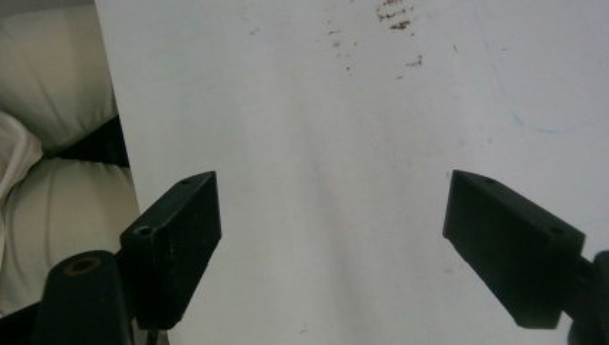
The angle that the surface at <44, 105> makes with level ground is 46°.
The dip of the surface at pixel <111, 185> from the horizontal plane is 31°.
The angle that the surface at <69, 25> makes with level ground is 14°.
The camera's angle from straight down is 5°.
